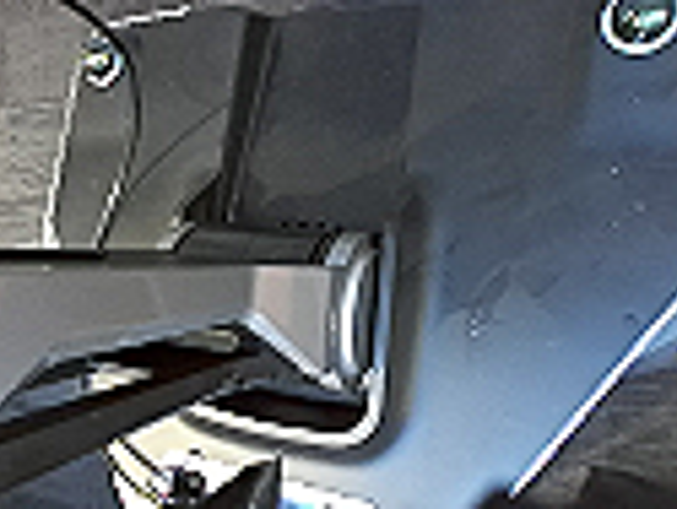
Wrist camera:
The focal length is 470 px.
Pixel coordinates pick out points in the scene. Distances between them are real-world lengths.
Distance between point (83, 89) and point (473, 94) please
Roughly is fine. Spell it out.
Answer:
Four hundred fifty-two millimetres
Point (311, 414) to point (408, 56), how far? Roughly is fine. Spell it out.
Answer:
Three hundred forty-nine millimetres
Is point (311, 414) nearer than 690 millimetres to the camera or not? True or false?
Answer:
True
